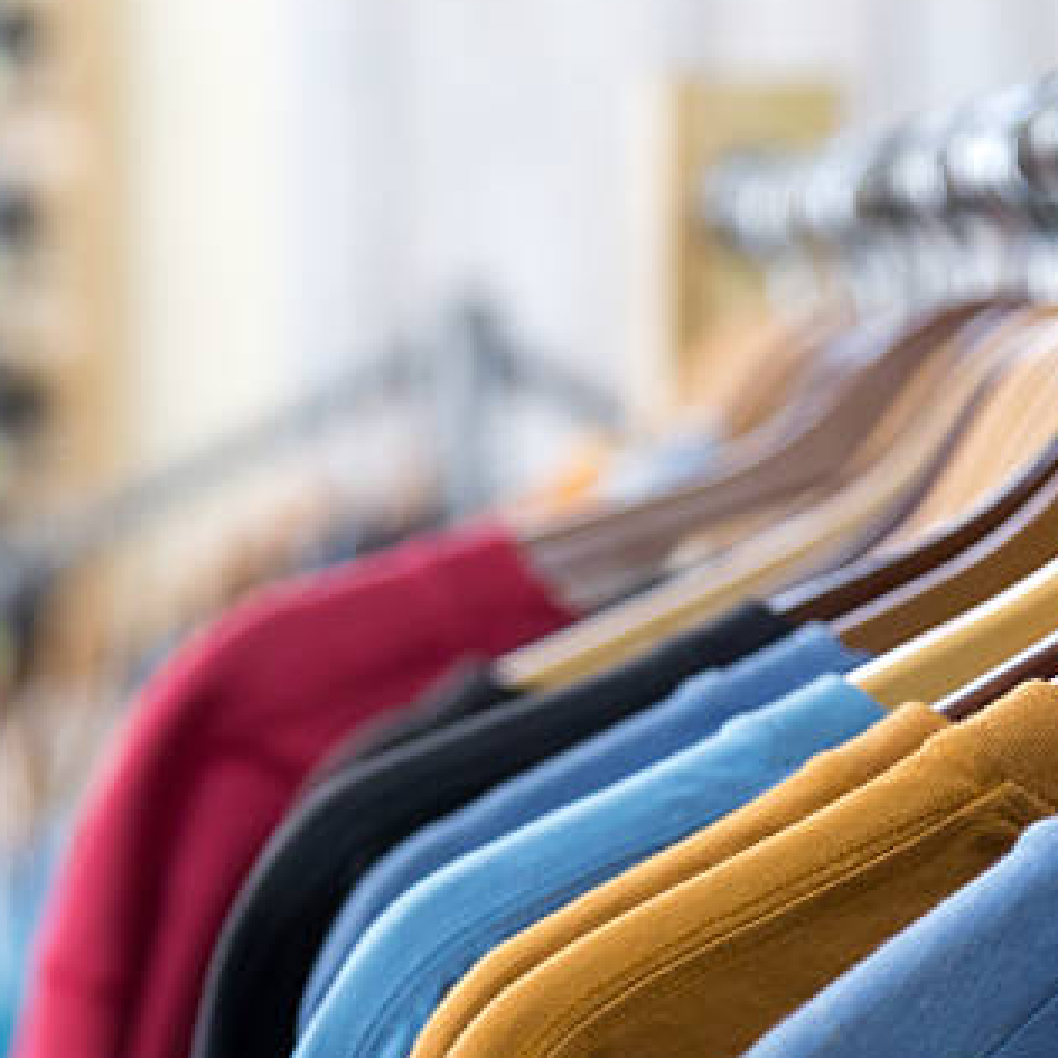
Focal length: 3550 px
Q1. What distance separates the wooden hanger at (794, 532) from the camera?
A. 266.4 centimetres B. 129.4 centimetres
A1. B

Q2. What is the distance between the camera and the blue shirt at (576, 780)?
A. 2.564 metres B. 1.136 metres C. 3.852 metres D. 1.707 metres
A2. B

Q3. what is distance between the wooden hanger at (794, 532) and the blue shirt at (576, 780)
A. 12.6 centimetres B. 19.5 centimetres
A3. B

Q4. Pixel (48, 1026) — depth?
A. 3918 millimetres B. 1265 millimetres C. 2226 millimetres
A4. B

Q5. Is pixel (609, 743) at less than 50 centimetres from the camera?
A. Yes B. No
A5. B

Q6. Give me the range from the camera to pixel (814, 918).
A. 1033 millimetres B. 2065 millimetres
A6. A

